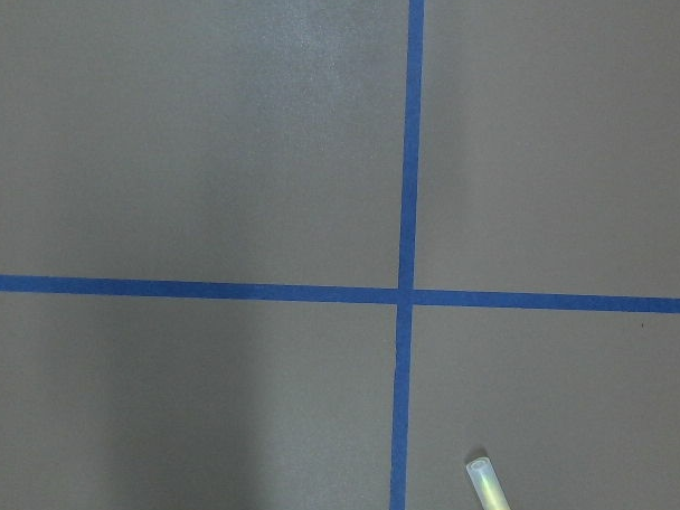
> Where along the depth axis is the spot at pixel (264, 22), counting from the camera?
a: 0.165 m
b: 0.328 m
b
> Where along the depth axis is the spot at pixel (218, 435), counting from the camera?
a: 0.074 m
b: 0.154 m
c: 0.319 m
c
> Where along the depth axis is the spot at pixel (520, 461), counting from the camera?
a: 0.559 m
b: 0.330 m
b
